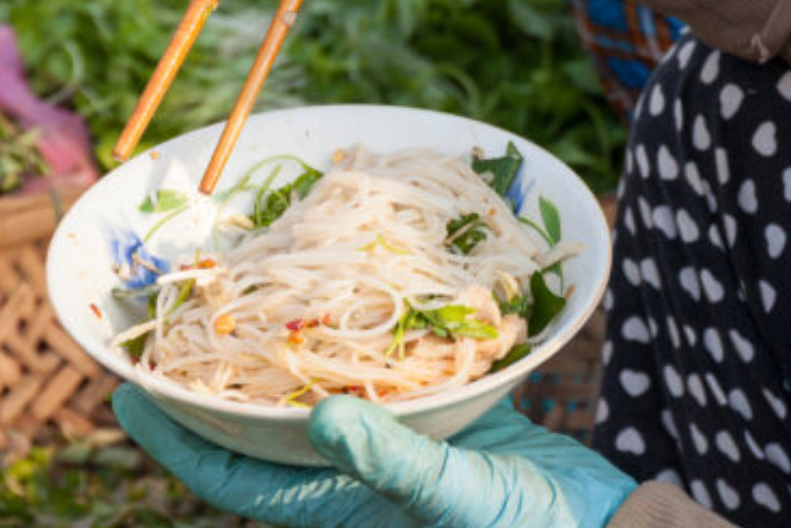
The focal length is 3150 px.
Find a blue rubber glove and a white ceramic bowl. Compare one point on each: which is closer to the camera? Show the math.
Blue rubber glove: at (417, 494), depth: about 94.4 cm
White ceramic bowl: at (317, 147), depth: about 109.6 cm
Compare the depths: 94.4 < 109.6
Closer: blue rubber glove
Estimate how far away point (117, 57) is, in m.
1.49
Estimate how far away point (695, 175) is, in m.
1.12
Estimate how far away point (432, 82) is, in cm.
150.0
